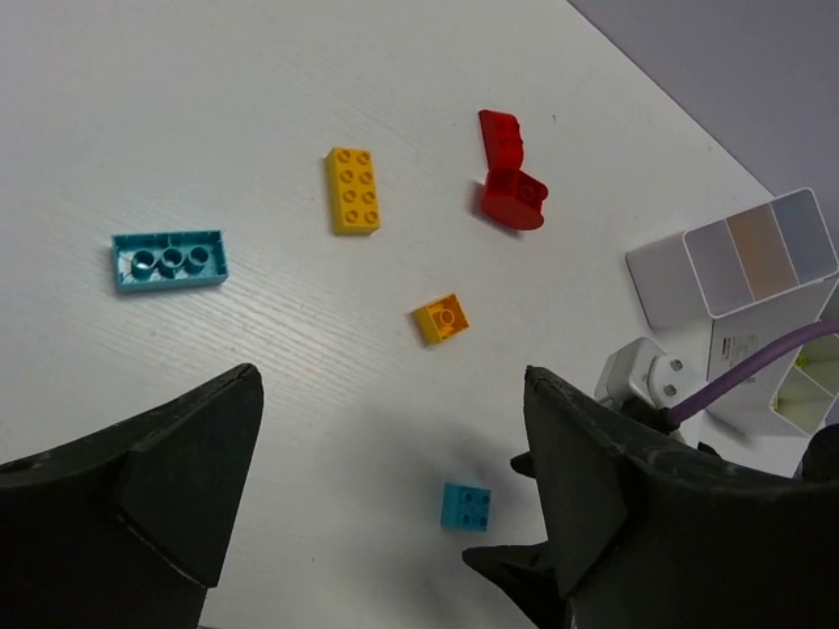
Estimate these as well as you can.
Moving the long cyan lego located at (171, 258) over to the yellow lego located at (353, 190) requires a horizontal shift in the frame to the right.
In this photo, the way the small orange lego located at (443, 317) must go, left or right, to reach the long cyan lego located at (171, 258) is left.
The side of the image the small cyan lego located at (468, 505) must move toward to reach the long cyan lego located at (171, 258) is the left.
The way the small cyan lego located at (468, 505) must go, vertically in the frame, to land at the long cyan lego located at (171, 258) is up.
